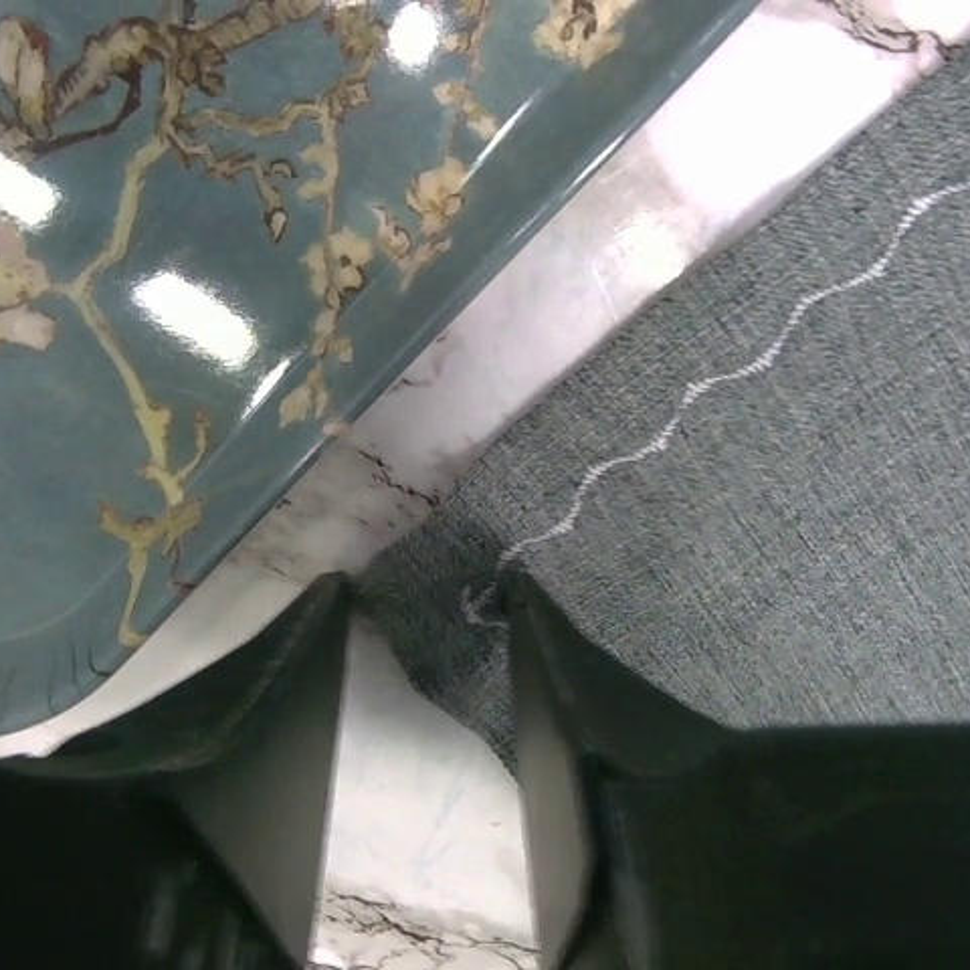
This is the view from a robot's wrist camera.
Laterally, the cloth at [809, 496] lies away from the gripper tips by 7.2 cm to the right.
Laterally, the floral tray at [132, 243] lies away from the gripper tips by 4.5 cm to the left.
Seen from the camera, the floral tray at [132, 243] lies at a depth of 12.5 cm.
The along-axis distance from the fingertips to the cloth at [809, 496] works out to 1.3 cm.
